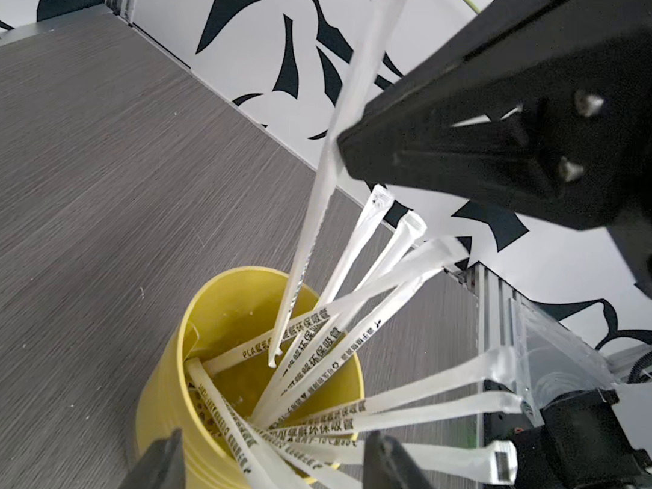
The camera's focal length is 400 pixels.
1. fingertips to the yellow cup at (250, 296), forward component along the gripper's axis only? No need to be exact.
about 16 centimetres
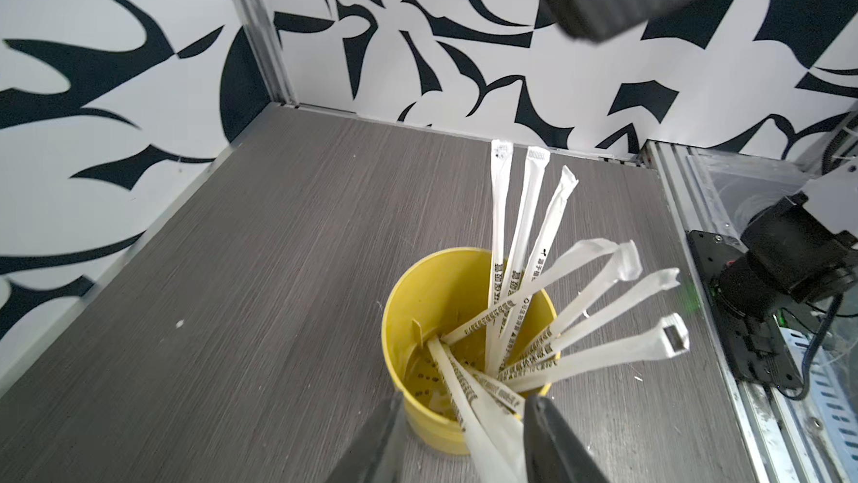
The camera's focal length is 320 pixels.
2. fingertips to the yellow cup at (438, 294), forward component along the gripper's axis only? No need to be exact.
about 16 centimetres
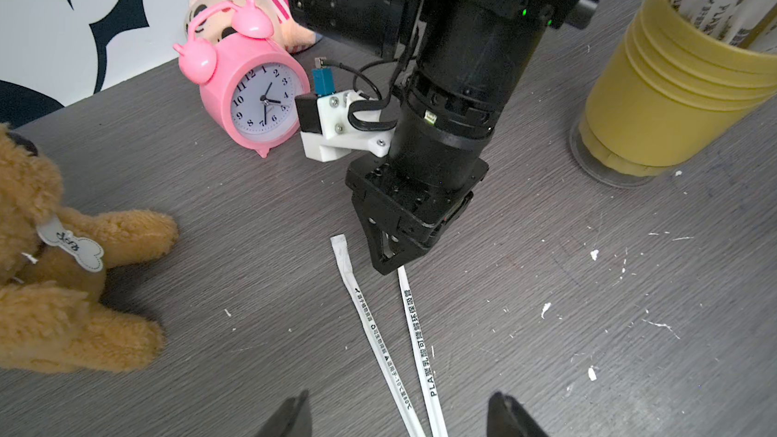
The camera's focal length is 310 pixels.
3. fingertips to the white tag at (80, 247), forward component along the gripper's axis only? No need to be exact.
about 16 centimetres
